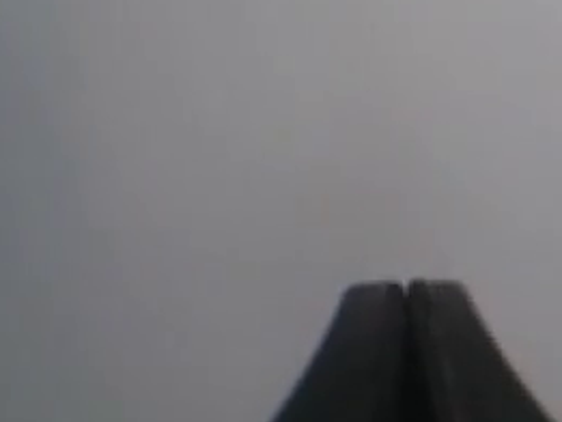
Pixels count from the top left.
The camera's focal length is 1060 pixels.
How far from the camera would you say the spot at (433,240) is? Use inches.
Approx. 37.7 inches
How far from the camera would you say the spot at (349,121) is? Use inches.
Approx. 36.3 inches
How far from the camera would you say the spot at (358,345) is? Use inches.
Approx. 4.0 inches
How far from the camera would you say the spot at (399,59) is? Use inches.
Approx. 36.8 inches
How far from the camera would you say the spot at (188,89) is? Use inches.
Approx. 34.2 inches
